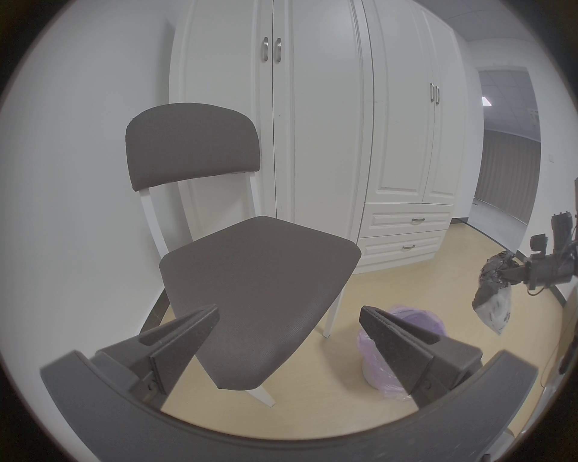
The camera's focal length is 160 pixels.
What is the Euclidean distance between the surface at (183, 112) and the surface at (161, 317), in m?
0.847 metres
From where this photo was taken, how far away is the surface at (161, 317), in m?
0.562 metres
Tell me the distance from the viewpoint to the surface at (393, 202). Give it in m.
0.674 metres
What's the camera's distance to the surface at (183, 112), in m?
0.281 metres
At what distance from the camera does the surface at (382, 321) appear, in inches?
2.6 inches
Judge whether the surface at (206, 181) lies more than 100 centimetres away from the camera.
no
